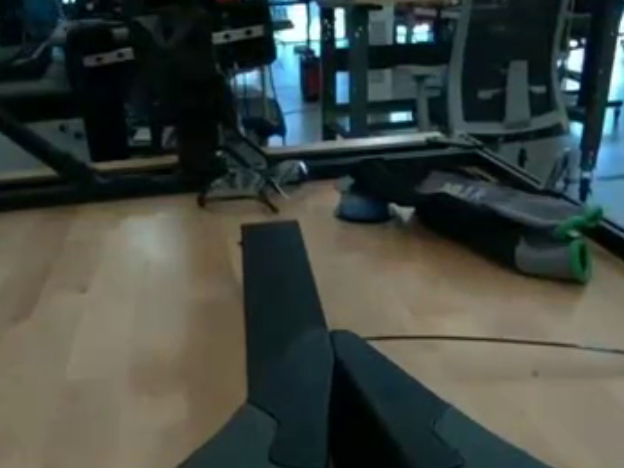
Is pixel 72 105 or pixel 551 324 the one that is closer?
pixel 551 324

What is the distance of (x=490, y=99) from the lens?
109.86 inches

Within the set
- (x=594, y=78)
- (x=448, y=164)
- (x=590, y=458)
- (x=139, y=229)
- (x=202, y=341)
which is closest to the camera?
(x=590, y=458)

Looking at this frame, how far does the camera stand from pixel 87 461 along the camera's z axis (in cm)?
32.5

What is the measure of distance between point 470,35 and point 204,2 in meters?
2.325

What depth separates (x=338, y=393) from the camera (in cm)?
8.5

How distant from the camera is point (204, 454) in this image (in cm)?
6.1

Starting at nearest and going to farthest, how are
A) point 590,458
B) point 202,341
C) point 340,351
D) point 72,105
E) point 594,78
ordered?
point 340,351 < point 590,458 < point 202,341 < point 72,105 < point 594,78

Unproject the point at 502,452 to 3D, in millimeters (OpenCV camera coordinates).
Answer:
(20, 23, 63)

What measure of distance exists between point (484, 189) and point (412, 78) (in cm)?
284.5

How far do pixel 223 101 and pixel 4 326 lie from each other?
1.290ft

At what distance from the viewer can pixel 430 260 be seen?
1.883ft

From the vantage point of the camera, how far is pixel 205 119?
2.444ft

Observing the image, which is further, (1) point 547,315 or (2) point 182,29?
(2) point 182,29

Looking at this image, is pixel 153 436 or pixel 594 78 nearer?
pixel 153 436

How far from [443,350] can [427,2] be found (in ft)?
8.743

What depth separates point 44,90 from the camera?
1.029m

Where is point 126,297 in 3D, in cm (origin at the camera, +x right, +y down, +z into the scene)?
(-16.5, 5.7, 50.7)

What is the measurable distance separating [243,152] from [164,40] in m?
0.205

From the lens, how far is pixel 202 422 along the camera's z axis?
14.05 inches

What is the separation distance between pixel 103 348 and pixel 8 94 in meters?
0.771

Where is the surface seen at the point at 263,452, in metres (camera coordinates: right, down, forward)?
(-0.005, 0.023, 0.062)

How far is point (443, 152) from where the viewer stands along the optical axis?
842 mm
